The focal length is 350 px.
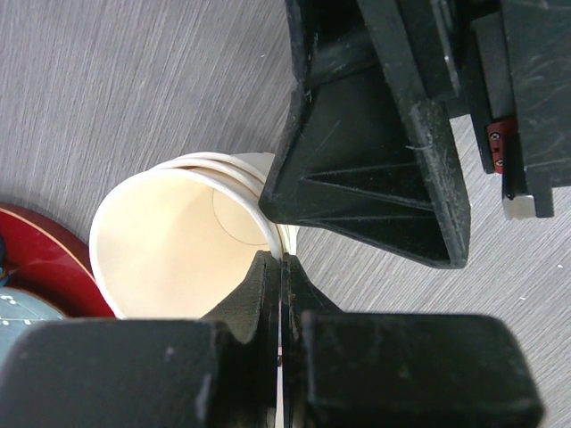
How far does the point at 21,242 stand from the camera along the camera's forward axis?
355 mm

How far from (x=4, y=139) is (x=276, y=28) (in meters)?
0.277

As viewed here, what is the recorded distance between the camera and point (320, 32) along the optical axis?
70 millimetres

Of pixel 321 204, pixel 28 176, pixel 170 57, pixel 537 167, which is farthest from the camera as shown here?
pixel 28 176

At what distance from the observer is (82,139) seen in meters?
0.307

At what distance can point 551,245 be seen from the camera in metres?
0.247

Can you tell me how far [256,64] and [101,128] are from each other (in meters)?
0.149

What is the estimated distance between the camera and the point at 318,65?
73 millimetres

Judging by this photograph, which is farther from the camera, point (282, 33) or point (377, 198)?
point (282, 33)

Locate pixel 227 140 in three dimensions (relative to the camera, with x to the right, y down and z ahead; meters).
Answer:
(-0.046, -0.060, 0.277)

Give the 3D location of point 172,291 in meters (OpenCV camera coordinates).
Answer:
(-0.059, 0.039, 0.181)

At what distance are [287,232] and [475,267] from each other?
17.9 centimetres

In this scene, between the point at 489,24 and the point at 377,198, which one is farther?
the point at 377,198

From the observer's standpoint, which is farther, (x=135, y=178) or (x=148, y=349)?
(x=135, y=178)

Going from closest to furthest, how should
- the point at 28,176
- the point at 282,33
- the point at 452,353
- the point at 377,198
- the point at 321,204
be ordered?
the point at 452,353
the point at 377,198
the point at 321,204
the point at 282,33
the point at 28,176

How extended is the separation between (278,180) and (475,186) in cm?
18.7

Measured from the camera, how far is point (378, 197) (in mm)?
98

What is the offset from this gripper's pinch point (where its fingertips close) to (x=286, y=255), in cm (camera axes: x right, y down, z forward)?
(0.4, -0.3, -1.3)

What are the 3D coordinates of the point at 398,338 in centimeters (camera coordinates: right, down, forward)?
(1.1, 1.2, 3.3)

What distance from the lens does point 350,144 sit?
0.096 metres

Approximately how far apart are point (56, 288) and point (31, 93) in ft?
0.638

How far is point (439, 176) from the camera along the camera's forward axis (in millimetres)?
74

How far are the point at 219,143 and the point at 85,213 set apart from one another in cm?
15.8

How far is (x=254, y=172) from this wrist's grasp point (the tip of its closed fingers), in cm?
4.3

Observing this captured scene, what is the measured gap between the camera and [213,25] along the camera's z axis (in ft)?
0.830

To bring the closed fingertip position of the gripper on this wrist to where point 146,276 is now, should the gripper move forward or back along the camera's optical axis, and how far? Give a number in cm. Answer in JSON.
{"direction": "forward", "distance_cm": 2.7}

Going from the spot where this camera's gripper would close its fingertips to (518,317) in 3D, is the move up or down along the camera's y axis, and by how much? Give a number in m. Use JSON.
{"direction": "down", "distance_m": 0.061}
